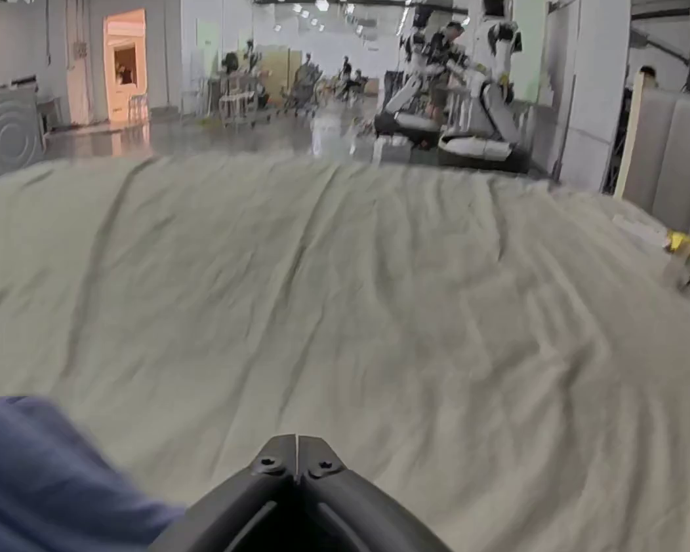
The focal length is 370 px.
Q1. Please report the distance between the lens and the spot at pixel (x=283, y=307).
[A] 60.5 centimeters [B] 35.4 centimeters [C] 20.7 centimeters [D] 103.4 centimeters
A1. B

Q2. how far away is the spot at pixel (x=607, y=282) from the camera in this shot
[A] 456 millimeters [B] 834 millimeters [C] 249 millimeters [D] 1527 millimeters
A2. A

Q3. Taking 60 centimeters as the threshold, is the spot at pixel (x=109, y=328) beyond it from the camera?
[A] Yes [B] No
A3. B

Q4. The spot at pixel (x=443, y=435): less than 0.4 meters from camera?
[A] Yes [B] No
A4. A

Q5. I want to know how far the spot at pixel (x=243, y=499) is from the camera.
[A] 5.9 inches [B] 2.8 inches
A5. B

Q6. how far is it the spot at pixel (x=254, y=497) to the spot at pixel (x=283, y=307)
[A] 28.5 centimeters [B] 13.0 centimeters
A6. A

